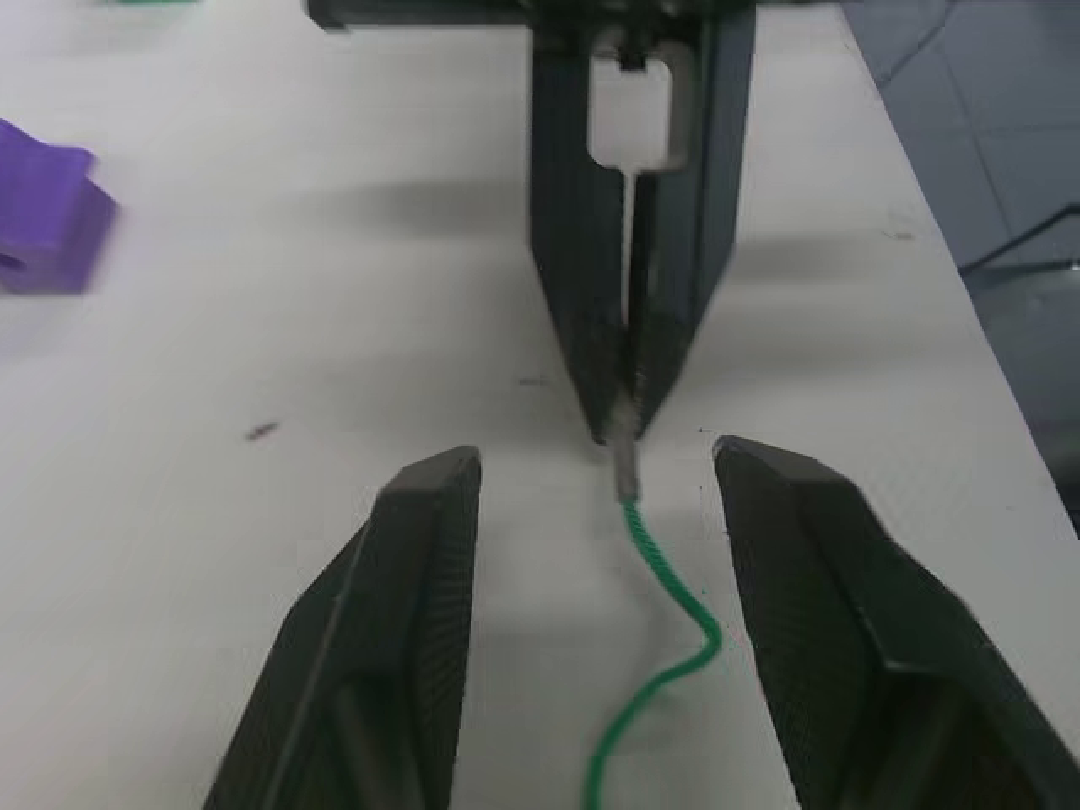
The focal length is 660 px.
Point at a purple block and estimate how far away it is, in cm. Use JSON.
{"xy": [58, 215], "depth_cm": 15.3}
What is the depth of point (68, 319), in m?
0.168
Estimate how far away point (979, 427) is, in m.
0.139
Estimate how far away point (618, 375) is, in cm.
11.6
